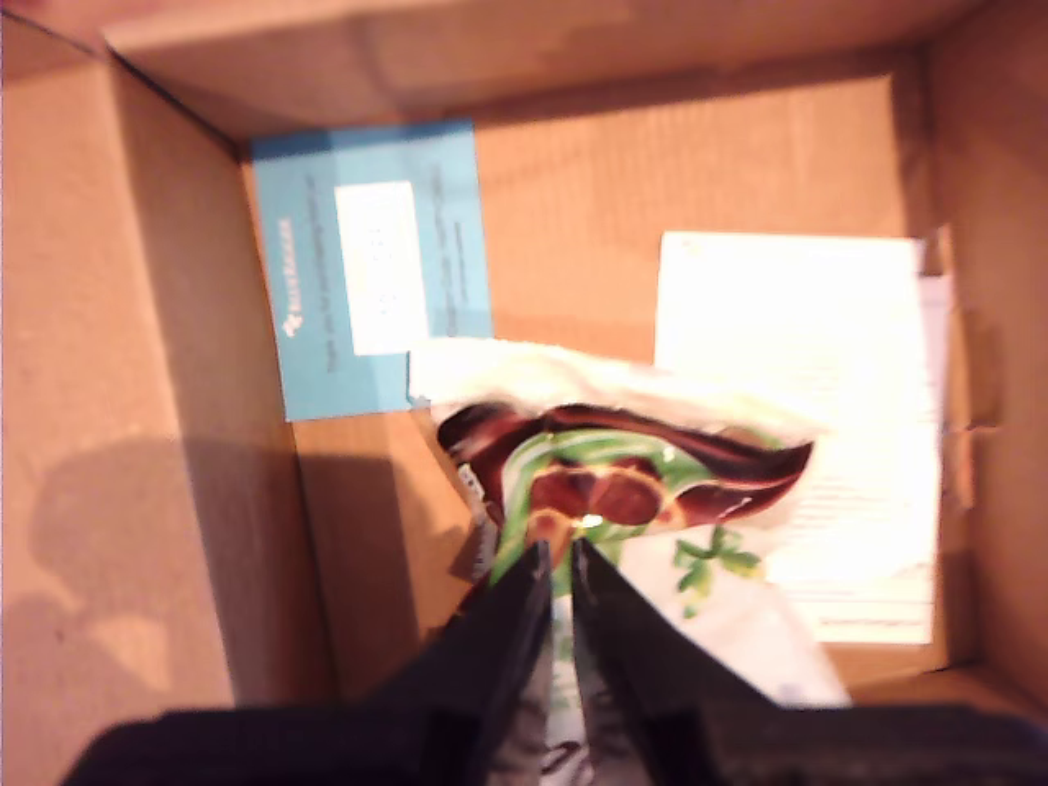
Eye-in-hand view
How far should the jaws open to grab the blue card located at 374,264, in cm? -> 6.3cm
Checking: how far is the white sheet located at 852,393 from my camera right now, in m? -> 0.226m
